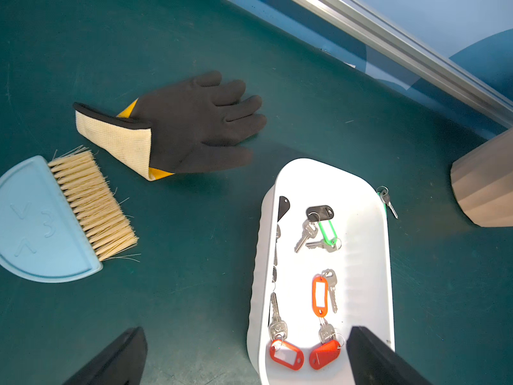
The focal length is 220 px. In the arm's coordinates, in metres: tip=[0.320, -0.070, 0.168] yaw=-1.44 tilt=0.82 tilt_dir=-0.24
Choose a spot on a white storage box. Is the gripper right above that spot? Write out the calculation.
White storage box: pixel (360, 262)
Spot straight below the gripper: (197, 294)
Error right in the image ≈ 0.206 m
Error up in the image ≈ 0.030 m
Image right, in the arm's axes = (cos(yaw), sin(yaw)) = (cos(-1.44), sin(-1.44)) = (0.130, -0.991)
Image up, in the arm's axes = (-sin(yaw), cos(yaw)) = (0.991, 0.130)
Move = error right · image right + error up · image up = 0.206 · (0.130, -0.991) + 0.030 · (0.991, 0.130) = (0.057, -0.200) m
Goal = tip + move = (0.320, -0.070) + (0.057, -0.200) = (0.377, -0.270) m
Distance to move = √(0.057² + (-0.200)²) = 0.208 m
Lined up (within 0.02 m)? 0.208 ≥ 0.02, so no
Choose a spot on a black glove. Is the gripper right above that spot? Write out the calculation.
Black glove: pixel (194, 115)
Spot straight below the gripper: (197, 294)
Error right in the image ≈ -0.019 m
Error up in the image ≈ 0.189 m
Image right, in the arm's axes = (cos(yaw), sin(yaw)) = (cos(-1.44), sin(-1.44)) = (0.130, -0.991)
Image up, in the arm's axes = (-sin(yaw), cos(yaw)) = (0.991, 0.130)
Move = error right · image right + error up · image up = -0.019 · (0.130, -0.991) + 0.189 · (0.991, 0.130) = (0.185, 0.043) m
Goal = tip + move = (0.320, -0.070) + (0.185, 0.043) = (0.505, -0.027) m
Distance to move = √(0.185² + 0.043²) = 0.190 m
Lined up (within 0.02 m)? 0.190 ≥ 0.02, so no
